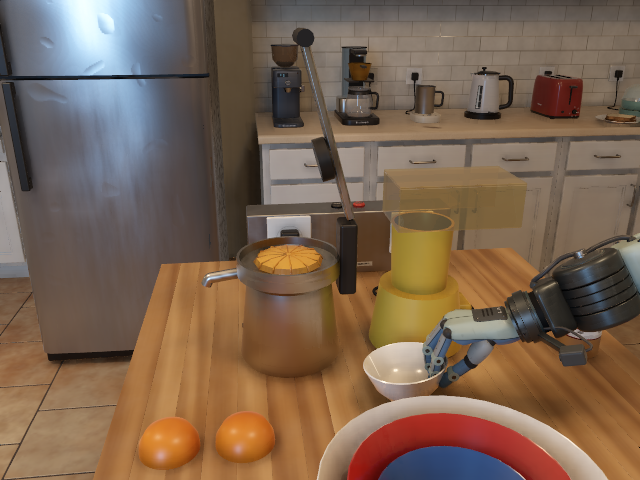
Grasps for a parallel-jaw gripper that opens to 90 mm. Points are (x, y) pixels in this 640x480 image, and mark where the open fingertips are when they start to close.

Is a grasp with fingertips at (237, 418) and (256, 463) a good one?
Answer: Yes

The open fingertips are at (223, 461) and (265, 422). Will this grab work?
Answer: Yes

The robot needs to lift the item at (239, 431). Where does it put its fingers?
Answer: [[207, 445], [282, 437]]

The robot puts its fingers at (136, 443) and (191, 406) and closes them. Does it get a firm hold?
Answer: No

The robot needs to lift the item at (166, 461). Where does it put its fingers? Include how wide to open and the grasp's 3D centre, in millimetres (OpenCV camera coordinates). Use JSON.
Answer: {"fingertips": [[129, 455], [208, 439]], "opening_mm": 90, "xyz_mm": [-178, 245, 698]}

